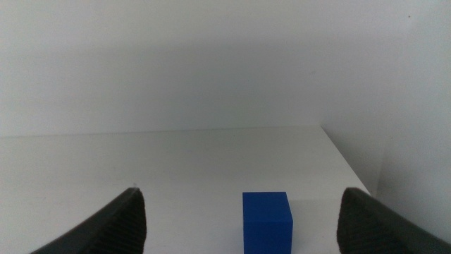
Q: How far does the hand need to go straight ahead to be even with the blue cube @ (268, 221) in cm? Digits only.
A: 16.5
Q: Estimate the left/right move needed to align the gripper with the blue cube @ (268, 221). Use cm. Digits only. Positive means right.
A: 3.7
